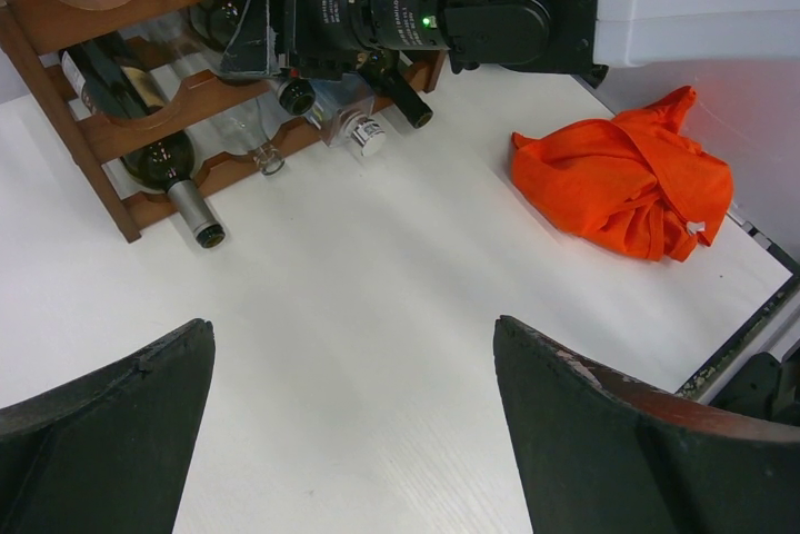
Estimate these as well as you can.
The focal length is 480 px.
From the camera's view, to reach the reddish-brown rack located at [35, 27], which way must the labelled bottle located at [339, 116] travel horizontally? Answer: Left
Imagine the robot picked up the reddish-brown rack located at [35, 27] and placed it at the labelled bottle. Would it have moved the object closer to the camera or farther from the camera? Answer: Farther
